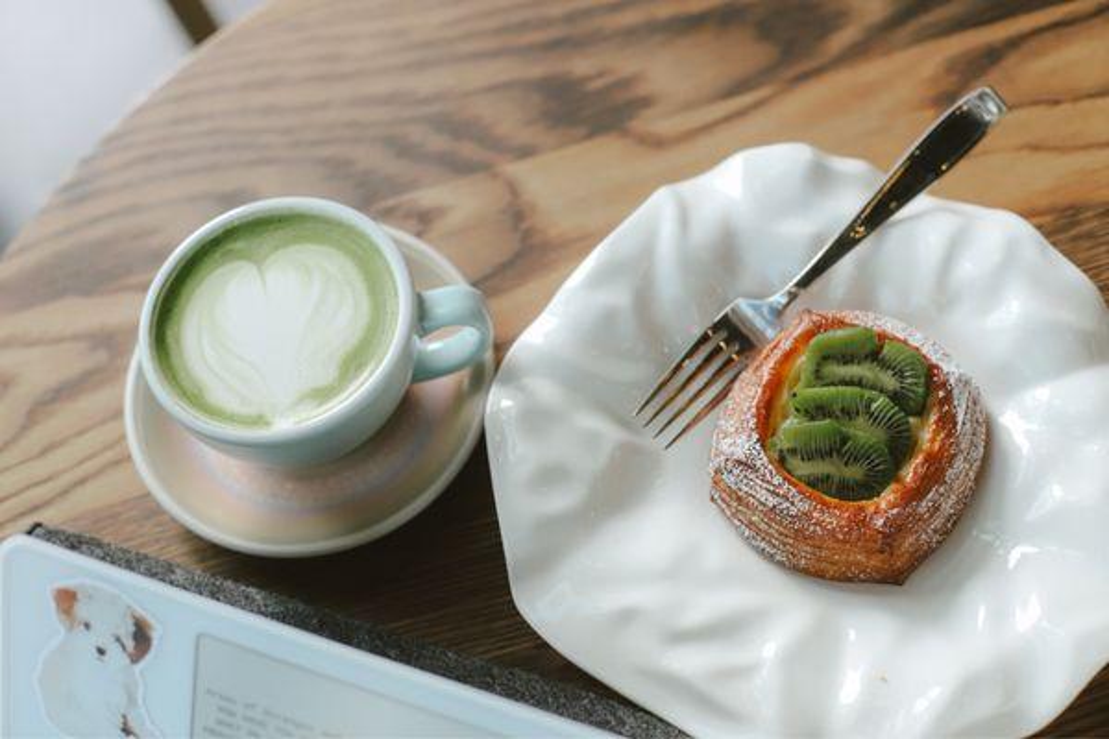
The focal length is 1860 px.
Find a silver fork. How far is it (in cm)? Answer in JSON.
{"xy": [766, 313], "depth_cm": 66.4}
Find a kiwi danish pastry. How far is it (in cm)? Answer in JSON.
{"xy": [849, 448], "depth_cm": 62.5}
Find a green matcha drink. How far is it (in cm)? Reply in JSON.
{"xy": [274, 320], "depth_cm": 64.8}
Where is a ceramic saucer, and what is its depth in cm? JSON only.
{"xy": [320, 488], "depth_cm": 67.2}
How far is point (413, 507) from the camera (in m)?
0.657
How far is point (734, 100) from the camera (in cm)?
73.3
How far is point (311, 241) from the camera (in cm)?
66.0
